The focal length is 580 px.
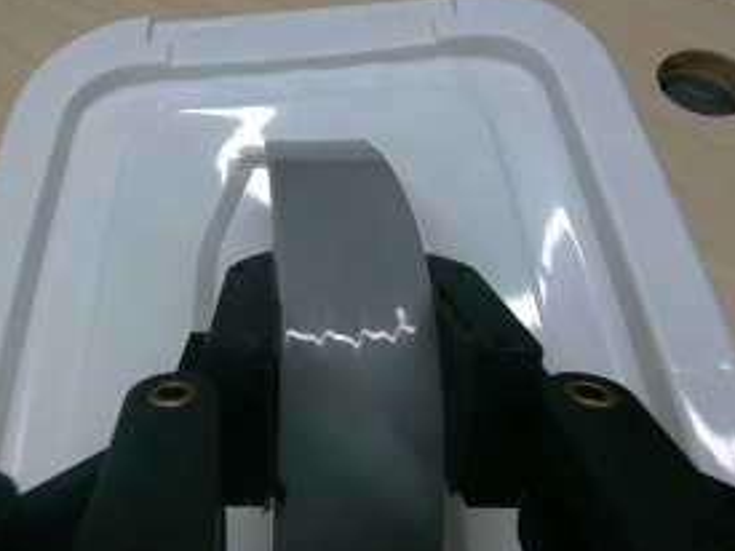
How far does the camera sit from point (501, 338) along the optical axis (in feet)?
0.26

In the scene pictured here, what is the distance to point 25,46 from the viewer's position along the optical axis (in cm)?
35.6

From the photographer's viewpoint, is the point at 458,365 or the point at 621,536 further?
the point at 458,365

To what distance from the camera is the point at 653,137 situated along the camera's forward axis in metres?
0.32

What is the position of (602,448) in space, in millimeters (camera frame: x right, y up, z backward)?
(25, -18, -65)

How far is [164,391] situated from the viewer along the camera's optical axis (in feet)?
0.23

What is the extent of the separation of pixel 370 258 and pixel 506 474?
0.121 feet

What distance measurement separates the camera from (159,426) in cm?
6.2

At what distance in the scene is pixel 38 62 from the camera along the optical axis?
1.147 feet

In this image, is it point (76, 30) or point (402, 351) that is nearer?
point (402, 351)

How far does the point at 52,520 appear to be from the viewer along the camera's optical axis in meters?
0.06

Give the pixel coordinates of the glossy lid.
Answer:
[62, 183]

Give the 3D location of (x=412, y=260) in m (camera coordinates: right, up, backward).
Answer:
(0.007, 0.002, -0.095)

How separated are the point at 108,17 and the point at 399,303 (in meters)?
0.38

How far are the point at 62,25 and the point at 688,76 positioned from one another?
1.281 ft

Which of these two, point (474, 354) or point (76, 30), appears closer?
point (474, 354)

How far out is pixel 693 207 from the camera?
300mm
